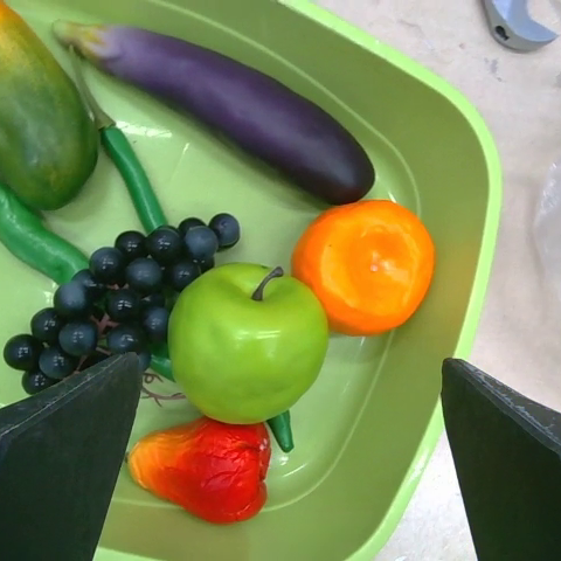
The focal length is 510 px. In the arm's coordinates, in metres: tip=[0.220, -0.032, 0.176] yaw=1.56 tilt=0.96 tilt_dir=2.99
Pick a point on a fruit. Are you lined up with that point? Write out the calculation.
Fruit: pixel (247, 338)
Where the gripper would land, going straight down: (261, 355)
Error right in the picture ≈ -0.006 m
Error up in the picture ≈ 0.008 m
Picture right, in the arm's axes = (cos(yaw), sin(yaw)) = (cos(1.56), sin(1.56)) = (0.011, 1.000)
Picture up, in the arm's axes = (-sin(yaw), cos(yaw)) = (-1.000, 0.011)
Move = error right × picture right + error up × picture up = -0.006 × (0.011, 1.000) + 0.008 × (-1.000, 0.011) = (-0.008, -0.006) m
Goal = tip + move = (0.220, -0.032) + (-0.008, -0.006) = (0.212, -0.038) m
Distance to move = √((-0.008)² + (-0.006)²) = 0.010 m
Lined up (within 0.02 m)? 0.010 < 0.02, so yes
